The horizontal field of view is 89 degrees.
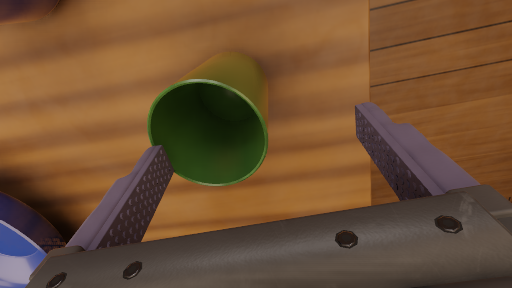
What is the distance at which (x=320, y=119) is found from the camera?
23.9 centimetres

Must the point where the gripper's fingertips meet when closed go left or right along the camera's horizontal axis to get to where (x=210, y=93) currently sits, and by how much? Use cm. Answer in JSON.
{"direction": "left", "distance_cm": 4.0}

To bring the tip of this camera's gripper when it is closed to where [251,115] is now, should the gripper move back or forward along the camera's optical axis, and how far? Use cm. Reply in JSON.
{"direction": "forward", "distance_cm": 7.6}

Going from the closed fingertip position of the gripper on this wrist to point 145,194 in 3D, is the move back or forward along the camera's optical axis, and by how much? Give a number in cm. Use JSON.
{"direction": "back", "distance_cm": 2.5}

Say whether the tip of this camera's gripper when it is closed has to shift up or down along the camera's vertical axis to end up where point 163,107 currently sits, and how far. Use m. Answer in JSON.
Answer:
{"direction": "up", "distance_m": 0.020}

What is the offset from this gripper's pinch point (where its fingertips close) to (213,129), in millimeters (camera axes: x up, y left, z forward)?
(10, 36, 63)

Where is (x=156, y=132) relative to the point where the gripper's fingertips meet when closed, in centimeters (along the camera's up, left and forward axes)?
(0.5, 6.1, 0.4)

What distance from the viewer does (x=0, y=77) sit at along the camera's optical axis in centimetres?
23.2

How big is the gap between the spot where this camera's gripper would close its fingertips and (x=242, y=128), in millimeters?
68

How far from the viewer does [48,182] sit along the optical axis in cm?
29.1

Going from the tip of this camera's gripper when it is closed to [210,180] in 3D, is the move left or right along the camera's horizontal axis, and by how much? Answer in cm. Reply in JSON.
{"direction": "left", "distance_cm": 3.1}

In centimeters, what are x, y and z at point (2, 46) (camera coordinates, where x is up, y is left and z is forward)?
(8.2, 21.2, 21.9)

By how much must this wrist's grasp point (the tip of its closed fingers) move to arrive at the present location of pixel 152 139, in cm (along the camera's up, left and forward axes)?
(0.0, 6.2, 0.0)

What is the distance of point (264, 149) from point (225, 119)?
0.093 meters

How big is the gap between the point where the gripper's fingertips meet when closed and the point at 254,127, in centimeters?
5.4

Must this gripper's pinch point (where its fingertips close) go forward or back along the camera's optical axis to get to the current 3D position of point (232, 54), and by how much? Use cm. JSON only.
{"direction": "forward", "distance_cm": 4.4}

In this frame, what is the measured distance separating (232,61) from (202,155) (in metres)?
0.068

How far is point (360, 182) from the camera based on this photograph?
0.272 m

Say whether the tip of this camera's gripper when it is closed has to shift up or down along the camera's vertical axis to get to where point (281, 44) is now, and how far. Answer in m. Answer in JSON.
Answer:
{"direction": "up", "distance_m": 0.077}

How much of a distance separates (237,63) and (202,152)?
6.7 cm
